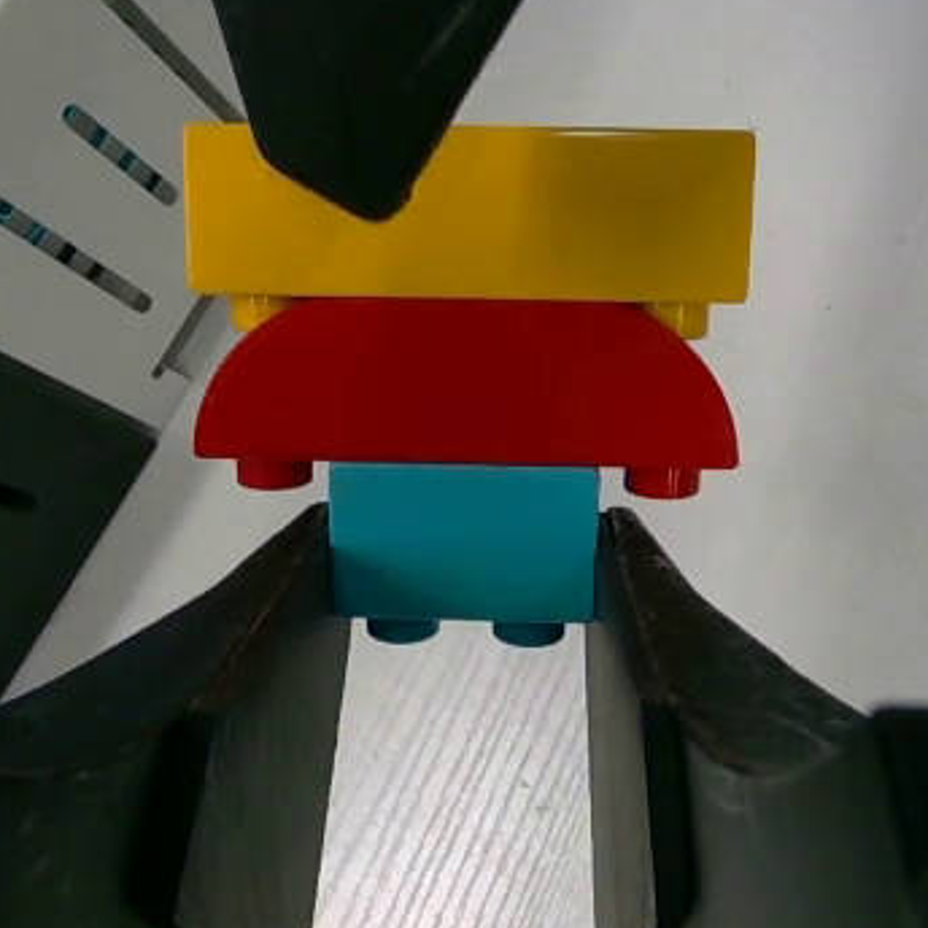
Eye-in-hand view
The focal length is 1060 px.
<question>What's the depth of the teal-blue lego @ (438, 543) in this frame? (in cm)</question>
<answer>12.4</answer>
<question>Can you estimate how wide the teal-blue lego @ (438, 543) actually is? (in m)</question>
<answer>0.018</answer>
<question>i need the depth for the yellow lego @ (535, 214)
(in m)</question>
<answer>0.115</answer>
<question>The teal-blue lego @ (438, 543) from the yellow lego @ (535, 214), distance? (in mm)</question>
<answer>39</answer>
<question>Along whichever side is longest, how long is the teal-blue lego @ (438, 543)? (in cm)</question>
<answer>3.0</answer>
